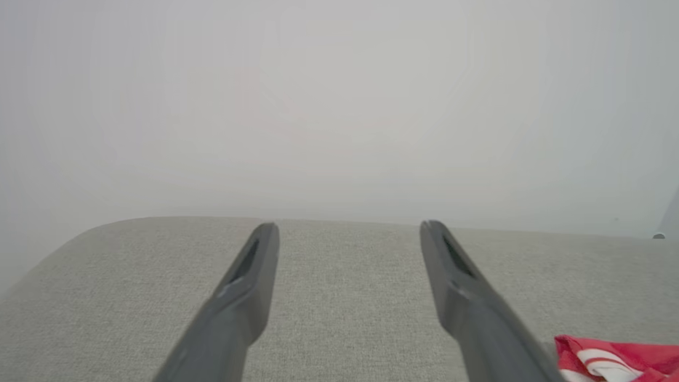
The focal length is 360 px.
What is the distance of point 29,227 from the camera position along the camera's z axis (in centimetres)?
60.0

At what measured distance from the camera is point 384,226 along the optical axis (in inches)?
18.21

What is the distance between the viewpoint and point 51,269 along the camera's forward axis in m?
0.390

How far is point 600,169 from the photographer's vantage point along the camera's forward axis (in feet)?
1.958

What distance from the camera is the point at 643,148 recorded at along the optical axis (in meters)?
0.580

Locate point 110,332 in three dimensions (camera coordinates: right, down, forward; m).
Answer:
(-0.188, 0.117, 0.296)

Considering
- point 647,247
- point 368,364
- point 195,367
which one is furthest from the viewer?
point 647,247

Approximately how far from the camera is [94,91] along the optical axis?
50.6cm

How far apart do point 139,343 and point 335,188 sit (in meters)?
0.366

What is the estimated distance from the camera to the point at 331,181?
1.926 ft

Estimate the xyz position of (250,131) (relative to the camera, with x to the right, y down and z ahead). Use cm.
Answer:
(-13.5, -9.2, 54.1)

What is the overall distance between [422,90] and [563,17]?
22.3cm

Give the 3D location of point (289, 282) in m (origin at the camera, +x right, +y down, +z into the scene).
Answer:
(-0.048, 0.088, 0.351)

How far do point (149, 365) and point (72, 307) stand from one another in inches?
4.87

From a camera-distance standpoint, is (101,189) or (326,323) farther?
(101,189)

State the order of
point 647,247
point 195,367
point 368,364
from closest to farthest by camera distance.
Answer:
point 195,367
point 368,364
point 647,247

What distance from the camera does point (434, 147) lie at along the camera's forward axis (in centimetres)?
56.4

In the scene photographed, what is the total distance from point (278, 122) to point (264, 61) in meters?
0.089

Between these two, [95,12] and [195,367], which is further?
[95,12]

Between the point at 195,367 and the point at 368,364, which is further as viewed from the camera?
the point at 368,364

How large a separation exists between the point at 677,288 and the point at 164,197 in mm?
690

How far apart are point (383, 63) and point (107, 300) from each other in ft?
1.412

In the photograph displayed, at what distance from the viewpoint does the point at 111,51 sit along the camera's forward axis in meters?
0.482
